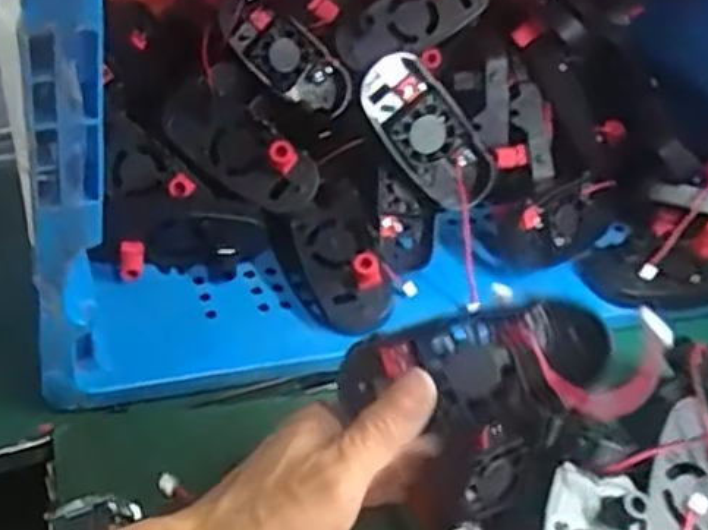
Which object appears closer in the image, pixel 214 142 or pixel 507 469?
pixel 507 469

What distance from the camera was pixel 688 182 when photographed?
2.124ft

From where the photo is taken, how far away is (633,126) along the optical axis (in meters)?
0.75

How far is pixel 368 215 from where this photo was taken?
1.954 feet

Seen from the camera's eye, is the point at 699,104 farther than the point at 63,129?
Yes

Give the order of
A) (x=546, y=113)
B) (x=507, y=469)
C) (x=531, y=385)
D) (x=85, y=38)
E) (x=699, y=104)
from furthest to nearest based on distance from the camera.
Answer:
1. (x=699, y=104)
2. (x=546, y=113)
3. (x=507, y=469)
4. (x=531, y=385)
5. (x=85, y=38)

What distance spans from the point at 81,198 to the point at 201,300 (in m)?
0.18

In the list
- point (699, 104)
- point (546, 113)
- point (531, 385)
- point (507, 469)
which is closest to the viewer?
point (531, 385)

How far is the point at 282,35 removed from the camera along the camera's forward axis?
635 mm

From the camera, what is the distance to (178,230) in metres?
0.56

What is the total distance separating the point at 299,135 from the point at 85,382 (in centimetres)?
25.5

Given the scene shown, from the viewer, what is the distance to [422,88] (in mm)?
588

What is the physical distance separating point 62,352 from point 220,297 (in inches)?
5.19

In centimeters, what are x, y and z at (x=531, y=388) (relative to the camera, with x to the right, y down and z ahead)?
(7.4, 5.3, 42.0)

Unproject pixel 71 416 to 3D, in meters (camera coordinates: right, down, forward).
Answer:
(-0.165, 0.089, 0.504)

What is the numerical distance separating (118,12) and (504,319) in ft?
1.24

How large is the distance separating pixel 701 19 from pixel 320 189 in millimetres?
354

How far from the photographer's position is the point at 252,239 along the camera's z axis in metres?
0.58

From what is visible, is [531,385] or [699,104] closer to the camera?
[531,385]

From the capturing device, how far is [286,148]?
56.1 centimetres

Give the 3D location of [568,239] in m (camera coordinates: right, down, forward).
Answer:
(0.139, -0.019, 0.647)

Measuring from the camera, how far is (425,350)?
42.2 centimetres
